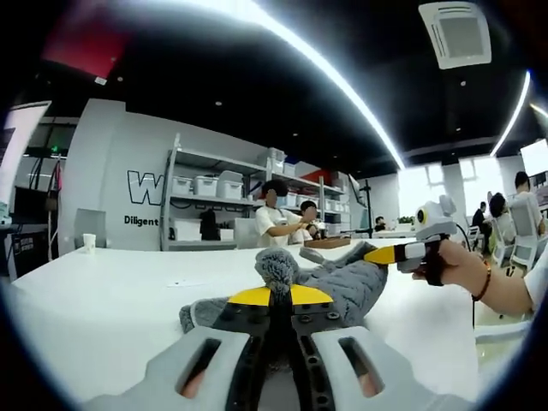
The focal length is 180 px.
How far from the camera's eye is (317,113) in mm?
2743

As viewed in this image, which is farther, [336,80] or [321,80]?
[321,80]

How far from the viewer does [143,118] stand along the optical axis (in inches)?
78.78

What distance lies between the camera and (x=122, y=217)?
1799 mm

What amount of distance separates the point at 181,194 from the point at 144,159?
0.974m

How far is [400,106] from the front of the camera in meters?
2.344

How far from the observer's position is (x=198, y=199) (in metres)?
2.026

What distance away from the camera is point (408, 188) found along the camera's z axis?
443.2cm

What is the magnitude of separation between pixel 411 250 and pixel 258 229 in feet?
4.795

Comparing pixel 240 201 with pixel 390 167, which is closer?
pixel 240 201

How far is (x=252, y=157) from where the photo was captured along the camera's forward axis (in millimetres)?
3427

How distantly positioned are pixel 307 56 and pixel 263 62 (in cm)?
61.3

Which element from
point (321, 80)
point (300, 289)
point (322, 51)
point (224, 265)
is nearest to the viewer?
point (300, 289)

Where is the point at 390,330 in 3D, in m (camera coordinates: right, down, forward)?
(0.166, 0.182, 0.178)

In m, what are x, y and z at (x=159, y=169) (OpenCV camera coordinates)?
(-1.730, -0.531, 2.233)

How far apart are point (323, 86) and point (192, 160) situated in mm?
2117

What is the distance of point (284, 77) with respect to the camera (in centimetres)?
194.2

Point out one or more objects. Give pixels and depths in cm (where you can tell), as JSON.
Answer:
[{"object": "cup", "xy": [89, 243]}, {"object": "tabletop", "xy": [103, 300]}, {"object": "towel", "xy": [342, 287], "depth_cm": 15.3}]
